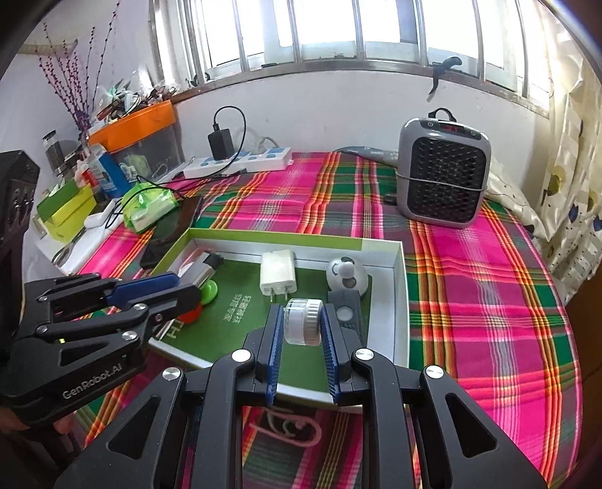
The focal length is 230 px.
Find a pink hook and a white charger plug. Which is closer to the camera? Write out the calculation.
Pink hook: at (312, 439), depth ≈ 11.2 cm
White charger plug: at (278, 271), depth ≈ 20.8 cm
Comparison: 11.2 < 20.8
Closer: pink hook
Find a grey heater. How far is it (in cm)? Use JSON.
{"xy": [444, 169], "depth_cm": 20.8}
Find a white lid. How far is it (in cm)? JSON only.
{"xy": [303, 320], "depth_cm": 11.2}
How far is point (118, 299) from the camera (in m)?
0.12
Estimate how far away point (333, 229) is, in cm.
28.0
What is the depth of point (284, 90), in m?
0.43
